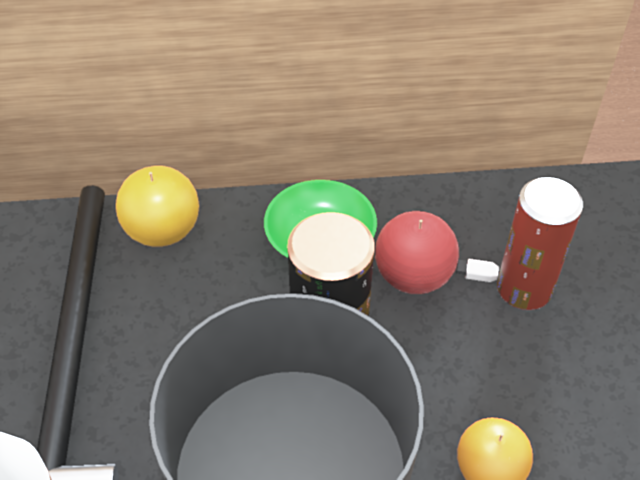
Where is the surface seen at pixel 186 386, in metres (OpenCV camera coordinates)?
(-0.108, 0.119, 0.714)

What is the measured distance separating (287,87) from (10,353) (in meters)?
0.579

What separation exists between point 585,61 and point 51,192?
81.2 cm

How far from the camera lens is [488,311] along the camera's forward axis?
837 millimetres

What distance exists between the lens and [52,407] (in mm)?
744

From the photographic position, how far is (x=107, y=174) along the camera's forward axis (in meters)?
1.329

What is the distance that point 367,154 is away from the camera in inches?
52.98

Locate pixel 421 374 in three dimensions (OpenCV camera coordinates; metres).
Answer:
(0.091, 0.121, 0.793)

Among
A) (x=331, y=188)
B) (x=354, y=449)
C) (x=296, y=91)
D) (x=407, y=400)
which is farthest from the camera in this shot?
(x=296, y=91)

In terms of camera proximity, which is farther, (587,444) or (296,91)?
(296,91)

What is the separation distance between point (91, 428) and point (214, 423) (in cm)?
10.6

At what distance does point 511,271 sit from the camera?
806 millimetres

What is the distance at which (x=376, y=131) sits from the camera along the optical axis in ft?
4.297

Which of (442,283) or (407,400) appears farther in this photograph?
(442,283)

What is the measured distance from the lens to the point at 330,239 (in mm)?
751

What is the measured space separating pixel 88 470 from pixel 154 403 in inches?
4.37

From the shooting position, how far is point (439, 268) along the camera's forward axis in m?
0.804

